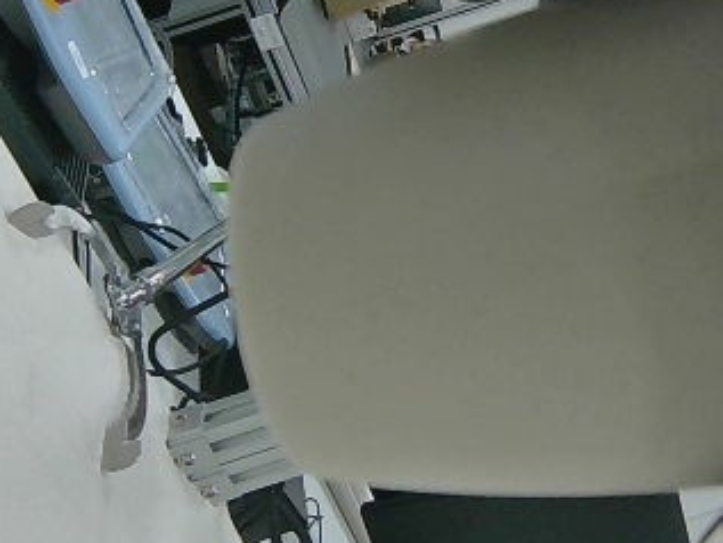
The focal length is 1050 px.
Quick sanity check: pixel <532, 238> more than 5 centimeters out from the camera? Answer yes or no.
Yes
